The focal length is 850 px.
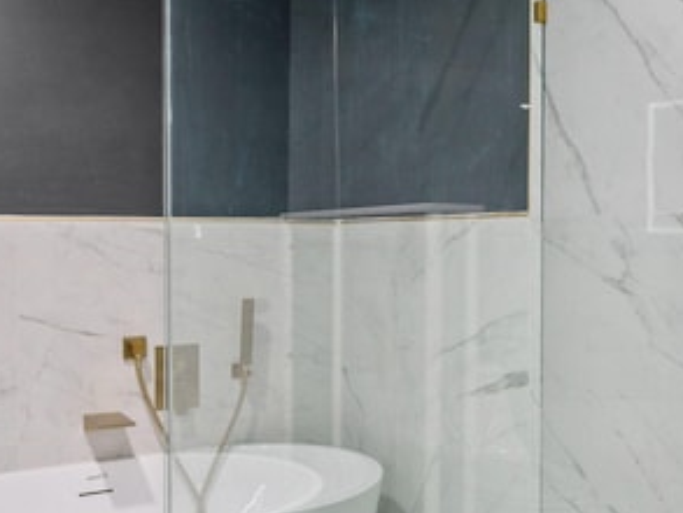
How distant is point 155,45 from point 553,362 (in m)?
2.15

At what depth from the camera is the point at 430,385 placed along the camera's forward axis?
1.69m

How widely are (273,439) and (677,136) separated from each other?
0.92m

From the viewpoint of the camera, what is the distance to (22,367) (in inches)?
115

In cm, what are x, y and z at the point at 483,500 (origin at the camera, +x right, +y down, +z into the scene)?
(29, 50, 171)

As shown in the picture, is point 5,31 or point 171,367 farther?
point 5,31

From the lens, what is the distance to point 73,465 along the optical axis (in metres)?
2.93

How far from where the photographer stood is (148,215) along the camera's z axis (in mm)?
3155

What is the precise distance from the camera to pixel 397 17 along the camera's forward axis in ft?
5.32

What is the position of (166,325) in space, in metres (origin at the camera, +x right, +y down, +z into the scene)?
(-0.34, 0.14, 1.70)

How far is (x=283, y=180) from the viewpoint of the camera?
1.62 metres

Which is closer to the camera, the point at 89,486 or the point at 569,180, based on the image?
the point at 569,180

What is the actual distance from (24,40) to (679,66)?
2.39 m

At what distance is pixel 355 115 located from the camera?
1615mm

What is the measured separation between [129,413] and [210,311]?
157 cm

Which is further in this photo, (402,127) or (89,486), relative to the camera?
(89,486)

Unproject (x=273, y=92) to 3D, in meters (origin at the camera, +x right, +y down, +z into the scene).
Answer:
(-0.12, -0.31, 1.62)

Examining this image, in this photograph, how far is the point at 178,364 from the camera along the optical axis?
1686 mm

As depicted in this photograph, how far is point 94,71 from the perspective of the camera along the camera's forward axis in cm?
312

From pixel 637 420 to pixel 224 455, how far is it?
781mm

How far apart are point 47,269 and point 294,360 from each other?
163 centimetres
